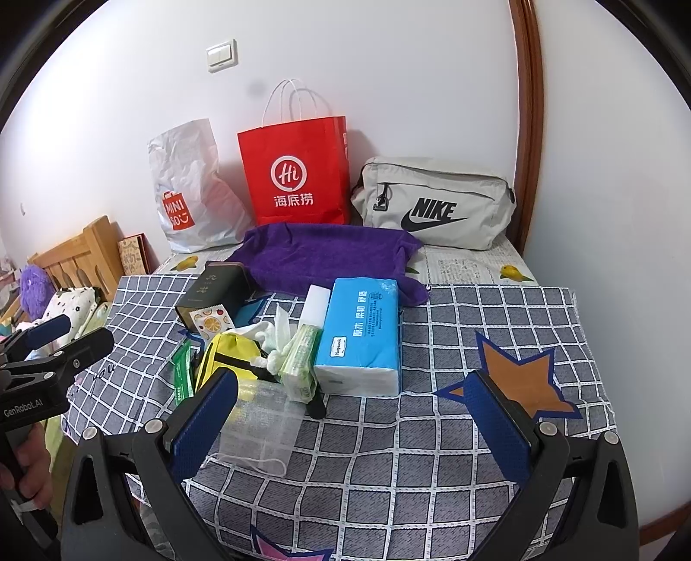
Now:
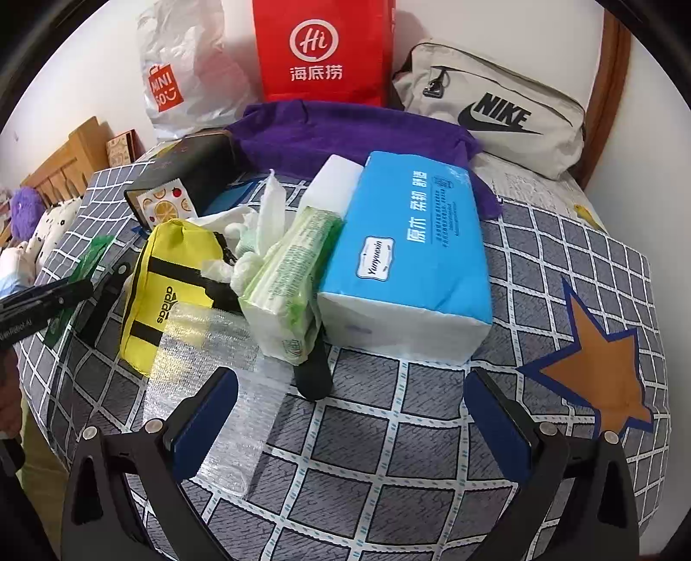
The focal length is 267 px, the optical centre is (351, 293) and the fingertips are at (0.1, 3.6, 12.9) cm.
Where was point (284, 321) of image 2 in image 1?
[300, 378]
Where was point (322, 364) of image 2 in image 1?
[320, 402]
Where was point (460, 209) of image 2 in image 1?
[384, 312]
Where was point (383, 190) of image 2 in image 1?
[342, 307]
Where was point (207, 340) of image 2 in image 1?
[256, 396]
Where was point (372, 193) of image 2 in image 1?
[336, 310]
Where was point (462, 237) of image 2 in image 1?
[382, 329]
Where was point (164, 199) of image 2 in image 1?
[211, 315]
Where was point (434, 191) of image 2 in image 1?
[369, 304]
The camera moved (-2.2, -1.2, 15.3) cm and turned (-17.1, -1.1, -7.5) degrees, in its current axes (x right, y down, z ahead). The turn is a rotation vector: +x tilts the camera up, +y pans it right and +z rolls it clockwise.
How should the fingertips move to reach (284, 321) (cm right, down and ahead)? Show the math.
Match in image 1: (300, 378)
Lens distortion: too large to triangulate
Depth ≈ 10.9 cm
Right of the camera = (x - centre x) · depth / focal length = (284 - 351) · 10.9 / 267 = -2.7 cm
Down from the camera = (y - centre y) · depth / focal length = (321 - 293) · 10.9 / 267 = 1.1 cm
From the fingertips = (right, down, depth) - fingertips = (-2.7, 1.1, 10.9) - (0.1, 3.6, 12.9) = (-2.8, -2.5, -2.0) cm
If I closed now, would that point be between the fingertips? no
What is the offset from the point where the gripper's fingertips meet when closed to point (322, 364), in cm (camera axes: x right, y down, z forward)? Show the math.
Match in image 1: (320, 402)
Lens distortion: too large to triangulate
Depth ≈ 15.0 cm
Right of the camera = (x - centre x) · depth / focal length = (322 - 351) · 15.0 / 267 = -1.6 cm
Down from the camera = (y - centre y) · depth / focal length = (364 - 293) · 15.0 / 267 = 4.0 cm
From the fingertips = (right, down, depth) - fingertips = (-1.6, 4.0, 15.0) - (0.1, 3.6, 12.9) = (-1.7, 0.4, 2.1) cm
If I closed now, would that point be between the fingertips? no
